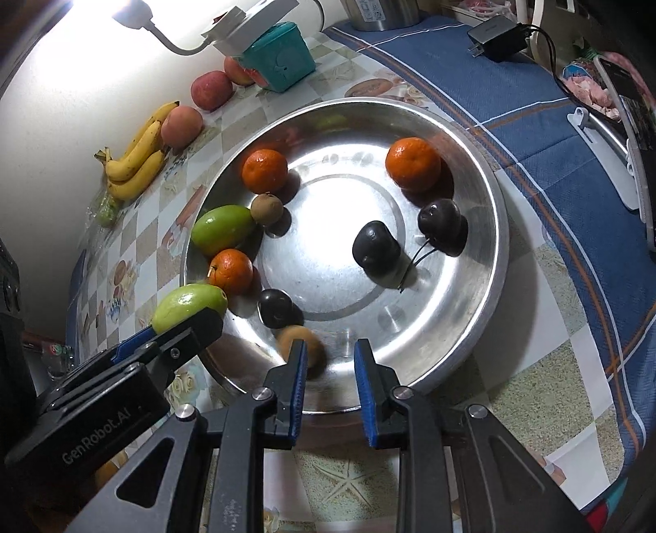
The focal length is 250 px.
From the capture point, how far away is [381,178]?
0.176m

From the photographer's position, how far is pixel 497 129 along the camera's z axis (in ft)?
0.479

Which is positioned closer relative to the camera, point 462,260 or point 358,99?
point 462,260

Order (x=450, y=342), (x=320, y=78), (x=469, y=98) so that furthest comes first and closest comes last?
(x=320, y=78)
(x=469, y=98)
(x=450, y=342)

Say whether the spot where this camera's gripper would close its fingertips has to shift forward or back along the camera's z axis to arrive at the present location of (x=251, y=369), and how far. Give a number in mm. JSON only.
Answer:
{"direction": "forward", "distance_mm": 31}

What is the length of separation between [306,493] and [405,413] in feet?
0.442

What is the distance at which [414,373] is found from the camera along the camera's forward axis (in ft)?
0.368

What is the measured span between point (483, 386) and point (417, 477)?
0.344ft

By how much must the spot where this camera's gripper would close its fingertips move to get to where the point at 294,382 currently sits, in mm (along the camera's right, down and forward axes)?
(-12, -1, -45)

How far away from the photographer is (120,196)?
1.144 feet

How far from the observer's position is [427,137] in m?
0.146

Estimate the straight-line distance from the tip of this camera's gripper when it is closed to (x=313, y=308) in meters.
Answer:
0.047

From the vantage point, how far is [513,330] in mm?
118

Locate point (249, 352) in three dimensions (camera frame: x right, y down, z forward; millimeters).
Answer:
(-56, 51, 172)

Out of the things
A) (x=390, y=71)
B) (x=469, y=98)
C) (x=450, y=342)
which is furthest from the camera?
(x=390, y=71)

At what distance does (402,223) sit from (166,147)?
444 mm

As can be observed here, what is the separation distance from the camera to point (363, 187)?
179mm

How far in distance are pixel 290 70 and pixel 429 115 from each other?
221mm

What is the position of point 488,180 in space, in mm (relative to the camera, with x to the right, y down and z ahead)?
(91, -57, 112)

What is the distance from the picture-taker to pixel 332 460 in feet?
0.451

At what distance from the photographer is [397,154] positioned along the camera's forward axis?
141mm

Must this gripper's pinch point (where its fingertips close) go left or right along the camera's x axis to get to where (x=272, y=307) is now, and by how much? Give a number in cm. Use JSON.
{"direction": "left", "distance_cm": 3.6}

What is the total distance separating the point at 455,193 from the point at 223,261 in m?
0.170

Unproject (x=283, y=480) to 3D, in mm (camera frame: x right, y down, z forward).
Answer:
(-33, 148, 143)

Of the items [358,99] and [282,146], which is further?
[282,146]

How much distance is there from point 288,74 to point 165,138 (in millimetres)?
220

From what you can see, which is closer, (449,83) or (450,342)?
(450,342)
